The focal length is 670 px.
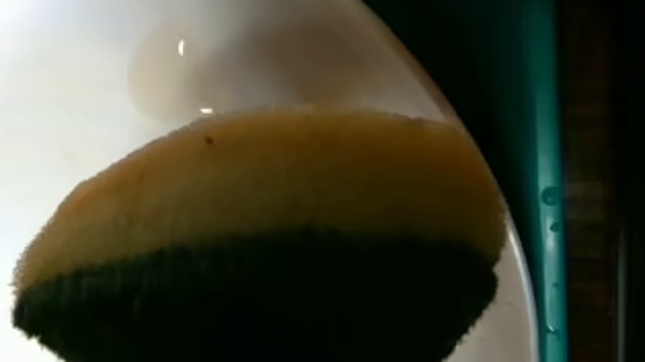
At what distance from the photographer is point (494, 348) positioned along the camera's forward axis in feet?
0.405

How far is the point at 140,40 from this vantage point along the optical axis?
113mm

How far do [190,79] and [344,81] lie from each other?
27 mm

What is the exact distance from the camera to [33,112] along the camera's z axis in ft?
0.406

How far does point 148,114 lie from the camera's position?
120 mm

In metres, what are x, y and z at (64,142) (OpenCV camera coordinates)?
(-0.050, -0.007, 0.126)

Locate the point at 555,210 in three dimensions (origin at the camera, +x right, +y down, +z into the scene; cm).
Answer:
(3.9, 0.5, 11.6)

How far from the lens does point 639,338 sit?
4.96 inches

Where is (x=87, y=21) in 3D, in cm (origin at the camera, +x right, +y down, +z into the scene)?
(-4.1, -2.8, 11.2)

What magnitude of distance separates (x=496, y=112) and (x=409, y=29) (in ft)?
0.063

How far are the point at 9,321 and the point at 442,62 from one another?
0.389 ft

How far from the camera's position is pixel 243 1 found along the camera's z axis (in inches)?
4.15

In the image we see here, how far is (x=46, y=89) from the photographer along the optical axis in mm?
121

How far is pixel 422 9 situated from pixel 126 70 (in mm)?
52

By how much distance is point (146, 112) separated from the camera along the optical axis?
0.392ft

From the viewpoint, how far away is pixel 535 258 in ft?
0.397
